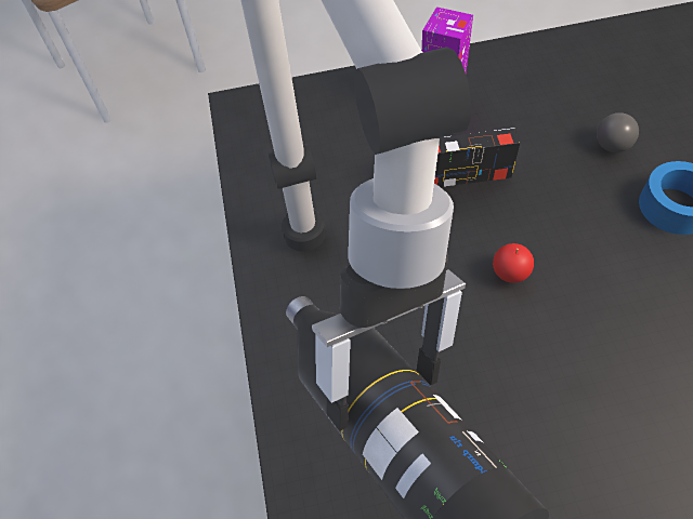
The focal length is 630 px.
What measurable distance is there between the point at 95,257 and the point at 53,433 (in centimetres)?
52.0

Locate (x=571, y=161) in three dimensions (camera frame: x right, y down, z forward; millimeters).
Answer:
(389, -170, 1084)

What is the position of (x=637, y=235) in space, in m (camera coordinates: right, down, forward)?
(0.461, -0.039, 0.993)

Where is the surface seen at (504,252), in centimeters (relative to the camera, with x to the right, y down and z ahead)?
(23.3, -1.0, 92.8)

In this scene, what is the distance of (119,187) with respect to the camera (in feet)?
6.487

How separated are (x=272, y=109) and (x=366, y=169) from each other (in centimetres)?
34.4

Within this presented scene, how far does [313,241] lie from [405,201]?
0.592m

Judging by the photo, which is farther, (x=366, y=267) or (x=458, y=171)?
(x=458, y=171)

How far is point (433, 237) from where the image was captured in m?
0.411

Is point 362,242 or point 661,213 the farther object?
point 661,213

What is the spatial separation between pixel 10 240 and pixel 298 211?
1329 millimetres

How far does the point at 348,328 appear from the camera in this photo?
0.461 m

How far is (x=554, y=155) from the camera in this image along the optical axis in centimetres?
109.4

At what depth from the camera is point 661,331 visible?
0.899 metres

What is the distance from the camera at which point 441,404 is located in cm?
51.8

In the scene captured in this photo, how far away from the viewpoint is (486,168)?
1041mm

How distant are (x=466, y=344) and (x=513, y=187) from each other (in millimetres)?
310

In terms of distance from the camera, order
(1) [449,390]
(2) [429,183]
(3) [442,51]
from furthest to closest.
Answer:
(1) [449,390] → (2) [429,183] → (3) [442,51]

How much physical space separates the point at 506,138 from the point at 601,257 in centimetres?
23.9

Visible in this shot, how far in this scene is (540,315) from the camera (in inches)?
36.37

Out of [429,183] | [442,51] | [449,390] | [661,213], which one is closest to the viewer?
[442,51]

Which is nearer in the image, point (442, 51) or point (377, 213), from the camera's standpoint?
point (442, 51)

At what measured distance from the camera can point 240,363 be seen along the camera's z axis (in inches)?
63.74
